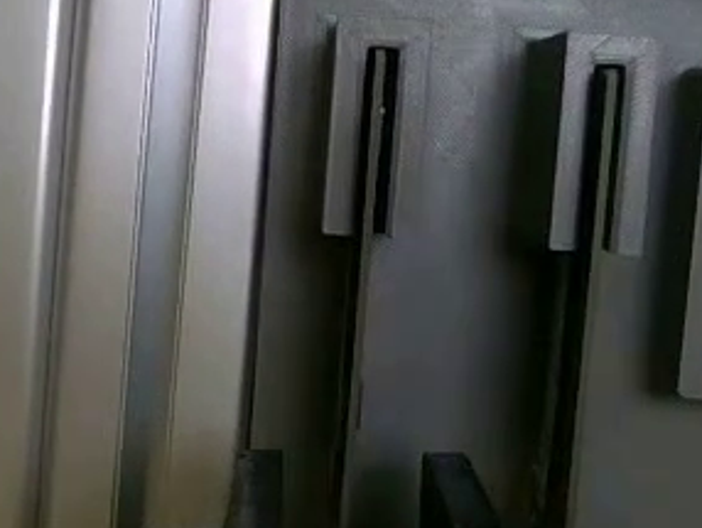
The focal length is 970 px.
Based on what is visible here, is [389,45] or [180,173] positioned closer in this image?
[389,45]

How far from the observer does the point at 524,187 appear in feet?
0.58

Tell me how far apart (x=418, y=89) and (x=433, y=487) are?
2.42 inches

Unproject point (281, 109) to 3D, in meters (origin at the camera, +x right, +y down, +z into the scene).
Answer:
(-0.013, -0.029, 0.177)

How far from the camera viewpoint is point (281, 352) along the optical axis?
0.18m

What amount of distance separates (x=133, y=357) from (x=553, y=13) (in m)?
0.10

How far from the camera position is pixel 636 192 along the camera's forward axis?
0.513 ft

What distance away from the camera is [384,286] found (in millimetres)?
179

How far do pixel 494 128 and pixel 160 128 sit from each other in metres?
0.06

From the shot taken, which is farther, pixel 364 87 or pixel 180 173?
pixel 180 173

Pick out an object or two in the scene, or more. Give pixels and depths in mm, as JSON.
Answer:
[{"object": "ram", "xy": [357, 318], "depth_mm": 173}, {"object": "holder", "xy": [477, 345], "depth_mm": 181}]

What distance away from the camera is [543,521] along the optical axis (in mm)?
180

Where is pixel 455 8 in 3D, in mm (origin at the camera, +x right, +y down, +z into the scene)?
(19, -46, 174)

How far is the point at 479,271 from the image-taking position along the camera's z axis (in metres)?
0.18

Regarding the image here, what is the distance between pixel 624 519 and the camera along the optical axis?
186 mm

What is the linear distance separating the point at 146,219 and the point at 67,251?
16 millimetres

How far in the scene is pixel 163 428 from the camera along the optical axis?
0.19 metres

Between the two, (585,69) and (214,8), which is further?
(214,8)
